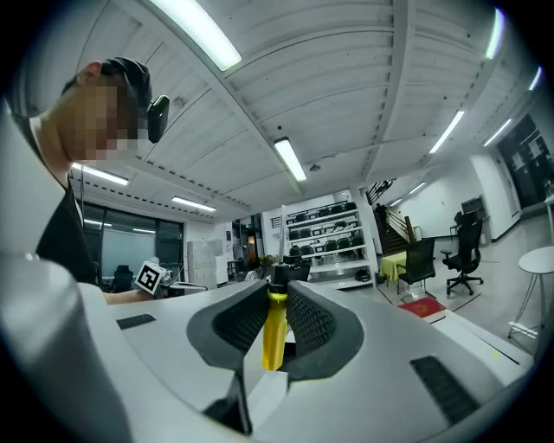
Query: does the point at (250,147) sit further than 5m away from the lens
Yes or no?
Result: No
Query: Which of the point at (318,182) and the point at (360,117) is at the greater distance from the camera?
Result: The point at (318,182)
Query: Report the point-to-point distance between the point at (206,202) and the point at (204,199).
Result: Approx. 0.15m
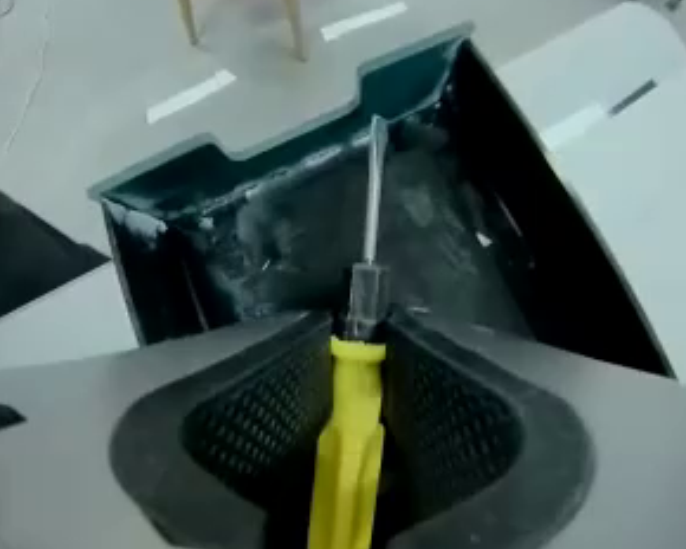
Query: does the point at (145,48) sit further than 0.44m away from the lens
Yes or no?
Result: Yes
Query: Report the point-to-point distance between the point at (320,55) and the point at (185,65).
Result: Approx. 0.46m
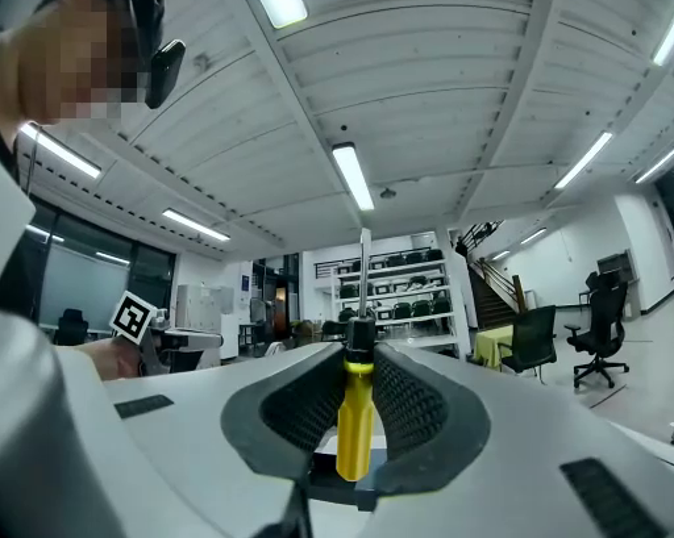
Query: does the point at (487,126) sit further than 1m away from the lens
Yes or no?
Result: Yes
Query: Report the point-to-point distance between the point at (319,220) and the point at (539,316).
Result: Approx. 3.56m
